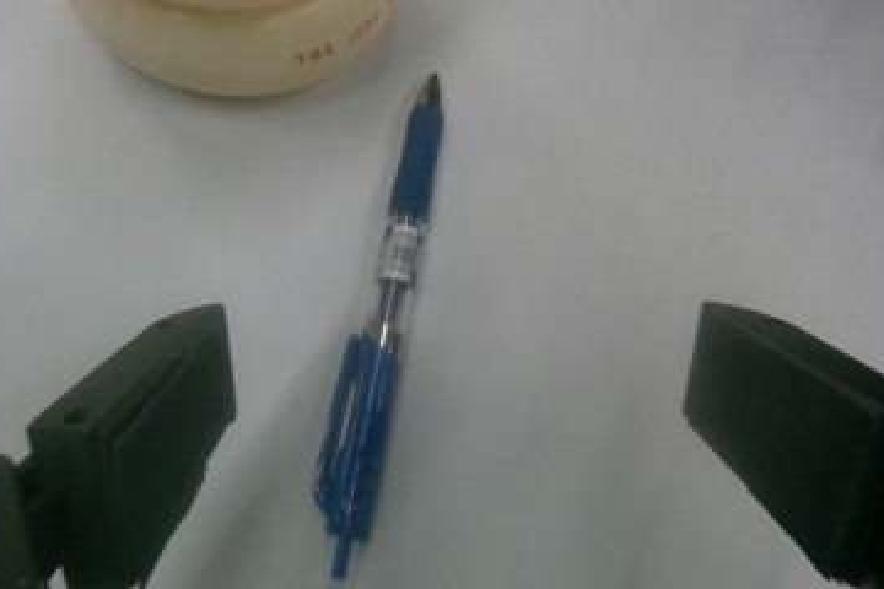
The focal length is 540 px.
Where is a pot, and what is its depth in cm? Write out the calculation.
Pixel: (244, 42)
Edges: (109, 49), (367, 49)
Size in pixels = 367 - 109 = 258 px
Physical size: about 7.3 cm
Distance = focal length * physical size / size in pixels = 540 * 7.3 / 258 = 15.3 cm
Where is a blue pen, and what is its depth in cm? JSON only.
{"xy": [384, 332], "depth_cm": 14.3}
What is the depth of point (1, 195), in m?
0.147
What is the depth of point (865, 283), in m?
0.181
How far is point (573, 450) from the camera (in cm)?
14.8
